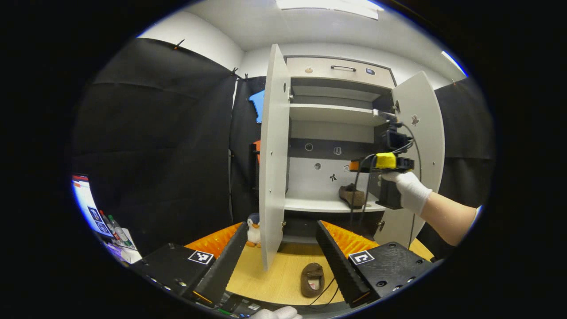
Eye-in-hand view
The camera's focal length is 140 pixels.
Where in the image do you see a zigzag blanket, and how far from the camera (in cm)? I don't see any zigzag blanket in this image.
